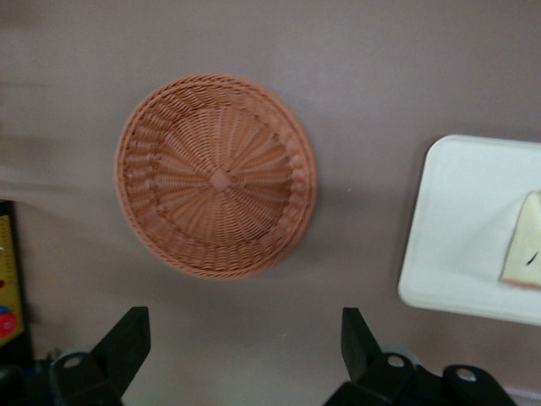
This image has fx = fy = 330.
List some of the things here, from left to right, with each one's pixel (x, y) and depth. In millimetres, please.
- yellow black control box: [15, 348], 615 mm
- brown wicker basket: [216, 177], 504 mm
- white plastic tray: [472, 190], 471 mm

